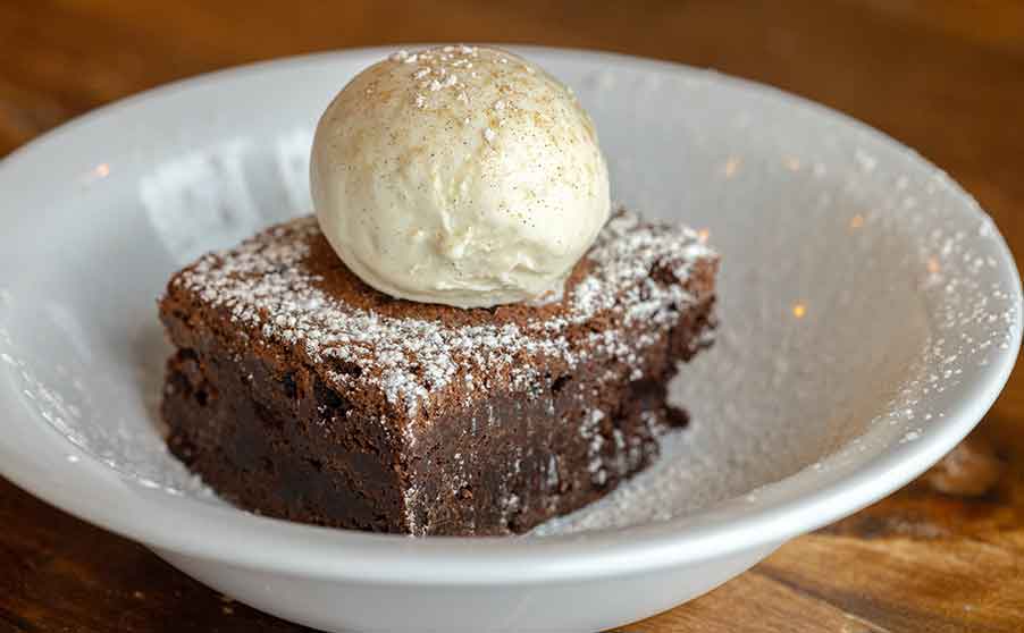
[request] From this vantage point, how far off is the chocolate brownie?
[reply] The camera sees the chocolate brownie at a depth of 326mm.
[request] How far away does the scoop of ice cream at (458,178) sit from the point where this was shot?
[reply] The scoop of ice cream at (458,178) is at a depth of 338mm.
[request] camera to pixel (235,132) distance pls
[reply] Pixel (235,132) has a depth from the camera of 426mm.
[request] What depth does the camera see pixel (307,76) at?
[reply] Pixel (307,76) is at a depth of 438mm.
